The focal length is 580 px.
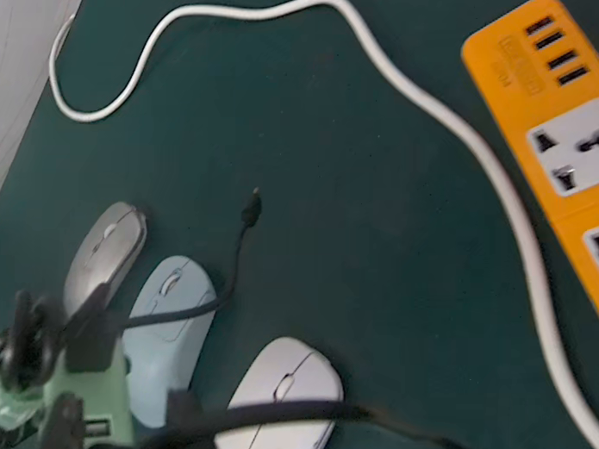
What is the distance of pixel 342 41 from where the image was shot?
0.442 metres

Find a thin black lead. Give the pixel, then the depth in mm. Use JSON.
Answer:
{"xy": [237, 254], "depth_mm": 438}

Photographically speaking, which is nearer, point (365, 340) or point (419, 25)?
point (365, 340)

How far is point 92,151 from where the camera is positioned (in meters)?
0.579

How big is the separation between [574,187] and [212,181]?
0.245 metres

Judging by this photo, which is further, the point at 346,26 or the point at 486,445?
the point at 346,26

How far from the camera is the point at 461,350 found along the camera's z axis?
0.350 metres

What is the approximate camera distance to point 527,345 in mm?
336

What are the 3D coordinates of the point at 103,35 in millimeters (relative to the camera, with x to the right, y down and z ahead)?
(-222, -204, 634)

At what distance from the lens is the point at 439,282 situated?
14.34 inches

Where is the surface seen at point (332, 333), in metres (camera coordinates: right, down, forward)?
(0.014, 0.057, 0.388)

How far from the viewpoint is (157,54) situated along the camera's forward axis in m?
0.564

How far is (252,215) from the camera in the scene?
0.439 m

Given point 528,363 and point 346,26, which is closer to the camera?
point 528,363

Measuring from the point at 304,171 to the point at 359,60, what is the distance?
8.3 cm

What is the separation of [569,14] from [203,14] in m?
0.308

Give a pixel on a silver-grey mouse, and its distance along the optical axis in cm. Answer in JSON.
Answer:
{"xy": [108, 241], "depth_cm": 48.8}

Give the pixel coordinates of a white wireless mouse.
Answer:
[280, 437]

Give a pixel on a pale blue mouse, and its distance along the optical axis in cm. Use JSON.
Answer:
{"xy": [168, 299], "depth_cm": 42.5}

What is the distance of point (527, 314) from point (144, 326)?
0.761ft

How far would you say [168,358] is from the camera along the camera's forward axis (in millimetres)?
415
